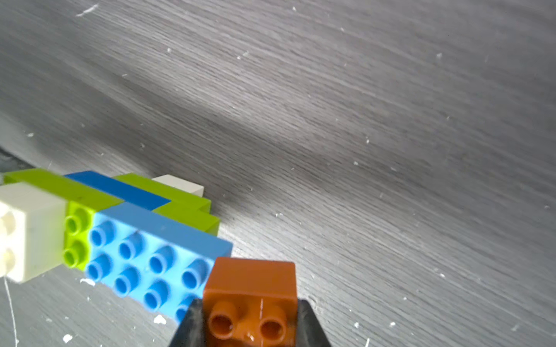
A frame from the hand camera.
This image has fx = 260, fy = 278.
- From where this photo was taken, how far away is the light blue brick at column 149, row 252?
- 111 millimetres.
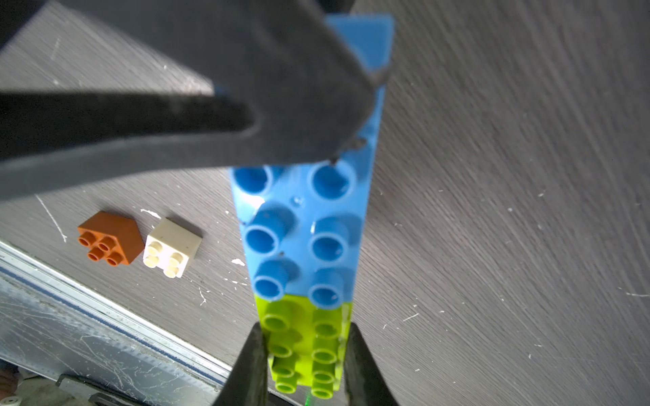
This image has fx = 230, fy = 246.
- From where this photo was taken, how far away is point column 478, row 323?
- 182 millimetres.
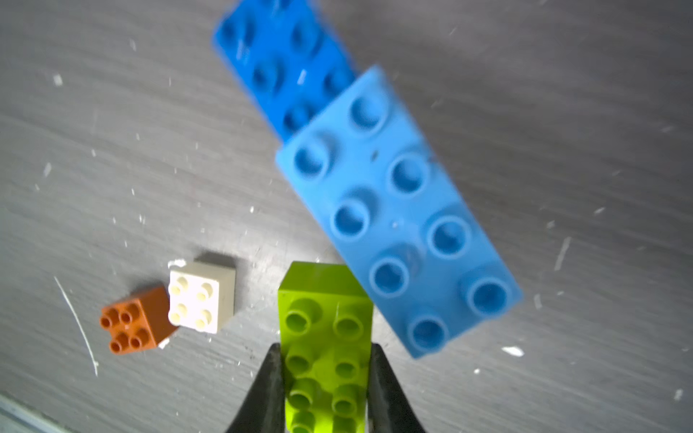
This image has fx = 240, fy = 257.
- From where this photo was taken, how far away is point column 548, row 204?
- 122 millimetres.
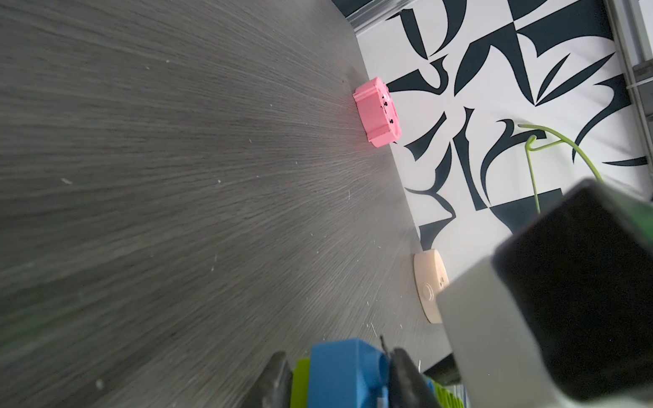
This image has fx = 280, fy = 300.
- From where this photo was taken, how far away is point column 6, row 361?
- 74 millimetres.
